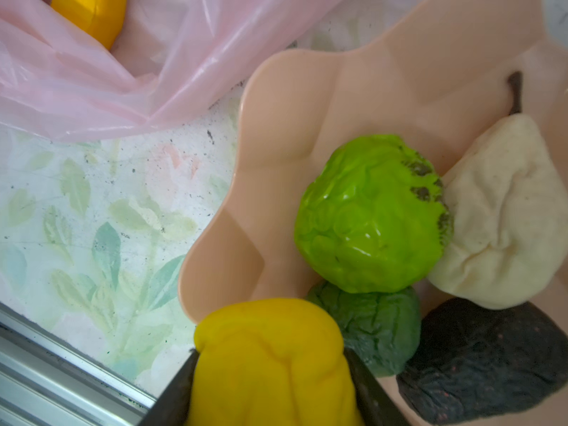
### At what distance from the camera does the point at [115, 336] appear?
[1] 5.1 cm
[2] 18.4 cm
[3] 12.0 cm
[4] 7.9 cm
[2]

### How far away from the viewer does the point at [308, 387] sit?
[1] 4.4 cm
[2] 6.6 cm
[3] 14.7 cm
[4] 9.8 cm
[2]

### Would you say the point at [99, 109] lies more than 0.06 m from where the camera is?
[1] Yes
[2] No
[1]

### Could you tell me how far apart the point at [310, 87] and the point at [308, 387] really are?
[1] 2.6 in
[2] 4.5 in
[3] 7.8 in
[2]

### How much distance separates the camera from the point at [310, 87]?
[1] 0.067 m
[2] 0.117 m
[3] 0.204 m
[2]

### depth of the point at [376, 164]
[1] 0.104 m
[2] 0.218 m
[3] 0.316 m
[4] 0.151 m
[1]

